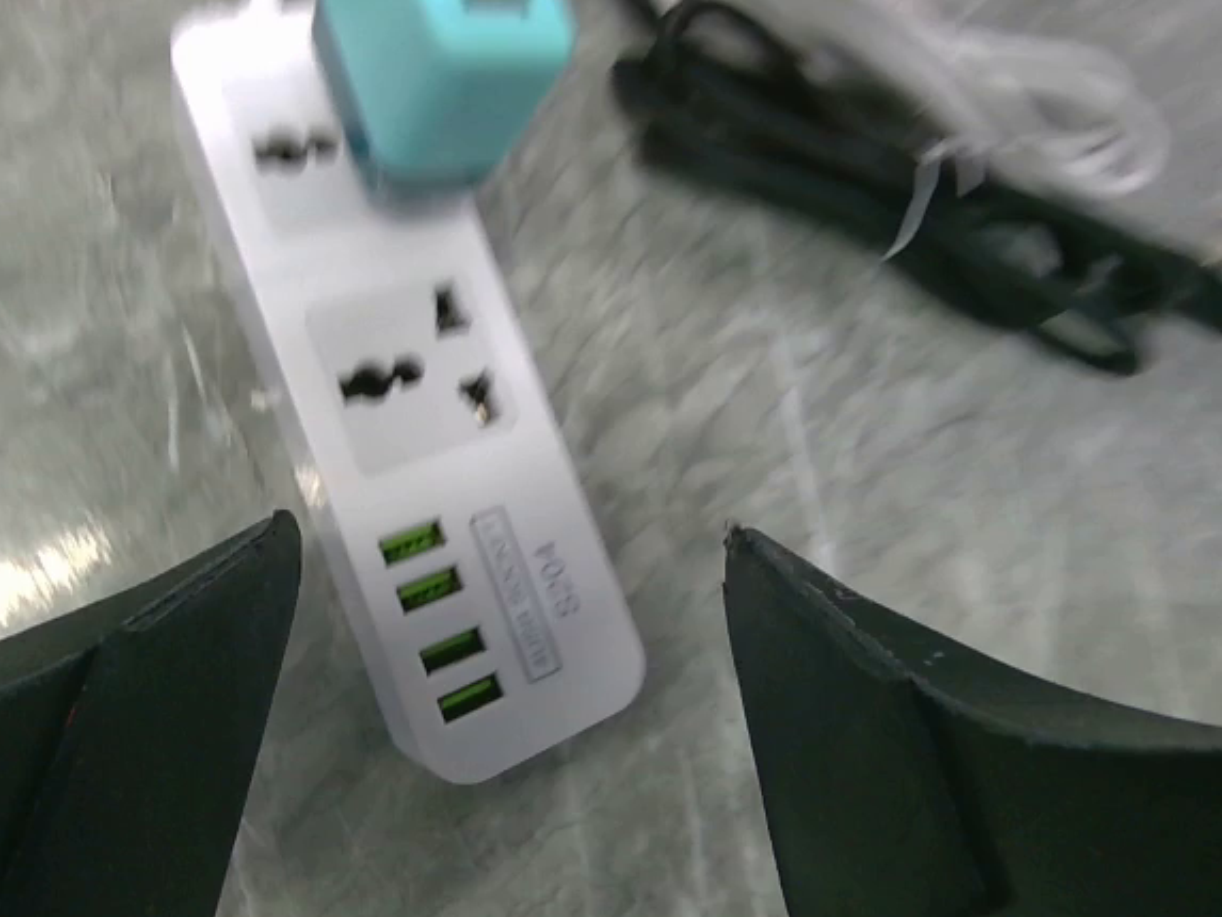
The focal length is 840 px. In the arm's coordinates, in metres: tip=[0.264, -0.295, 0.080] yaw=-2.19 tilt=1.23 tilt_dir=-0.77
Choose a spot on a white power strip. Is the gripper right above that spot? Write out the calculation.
White power strip: at (425, 427)
Going straight down, the gripper lands at: (456, 568)
Gap right in the picture: about -0.009 m
Gap up in the picture: about 0.029 m
Picture right, in the arm's axes = (cos(yaw), sin(yaw)) = (cos(-2.19), sin(-2.19)) = (-0.580, -0.814)
Picture up, in the arm's axes = (-sin(yaw), cos(yaw)) = (0.814, -0.580)
Move = gap right * picture right + gap up * picture up = -0.009 * (-0.580, -0.814) + 0.029 * (0.814, -0.580) = (0.029, -0.009) m
Target = tip + move = (0.264, -0.295) + (0.029, -0.009) = (0.293, -0.304) m
Length of the move = sqrt(0.029^2 + (-0.009)^2) = 0.030 m
Lined up (within 0.02 m)? 0.030 >= 0.02, so no
